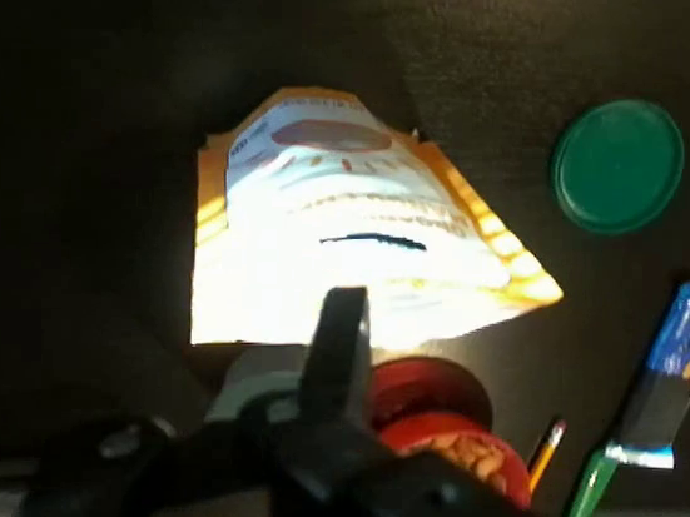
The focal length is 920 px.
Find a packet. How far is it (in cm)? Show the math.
Position in the image: (338, 207)
Opposite edges: (196, 214), (503, 222)
Size in the image = sqrt((503 - 196)^2 + (222 - 214)^2) = 307 px
Real size ≈ 13.7 cm
Depth = focal length * real size / size in the image = 920 * 13.7 / 307 = 41.1 cm
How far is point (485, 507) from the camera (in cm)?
8.9
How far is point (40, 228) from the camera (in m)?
0.485
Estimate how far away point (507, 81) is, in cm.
53.2
